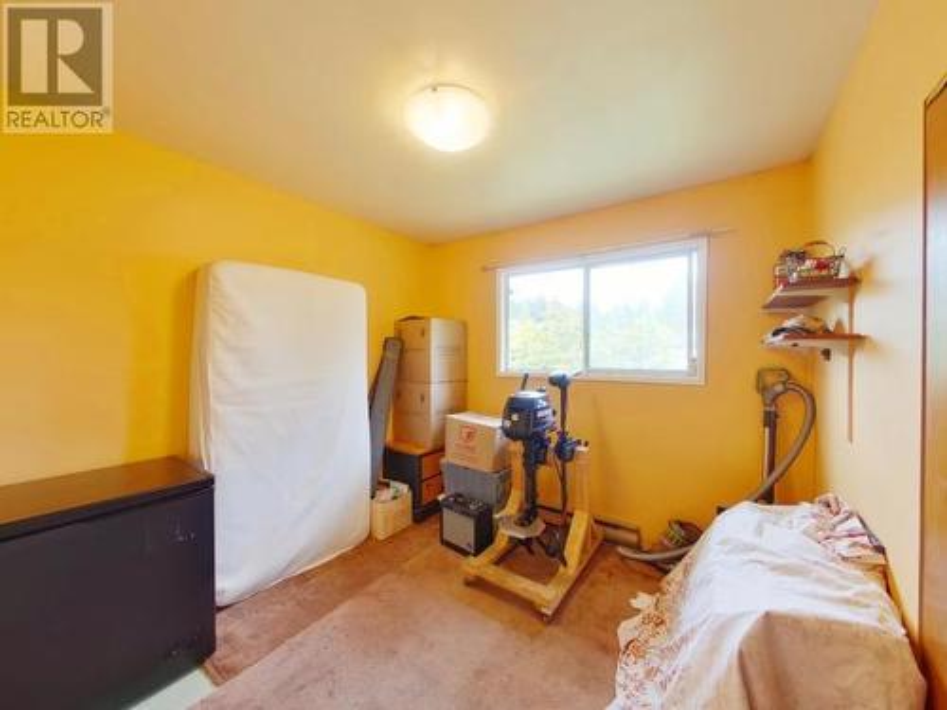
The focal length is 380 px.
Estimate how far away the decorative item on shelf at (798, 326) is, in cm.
155.1
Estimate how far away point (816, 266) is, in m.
1.485
